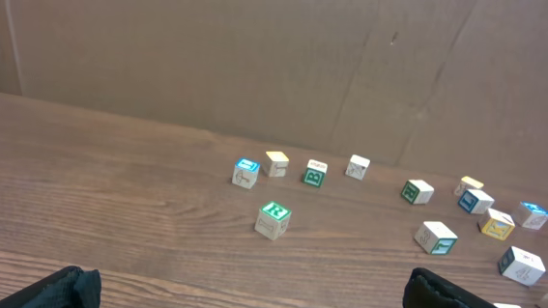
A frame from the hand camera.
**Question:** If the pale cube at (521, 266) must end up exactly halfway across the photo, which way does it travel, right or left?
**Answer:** left

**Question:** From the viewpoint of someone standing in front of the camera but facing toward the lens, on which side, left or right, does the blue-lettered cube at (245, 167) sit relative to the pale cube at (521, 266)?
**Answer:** right

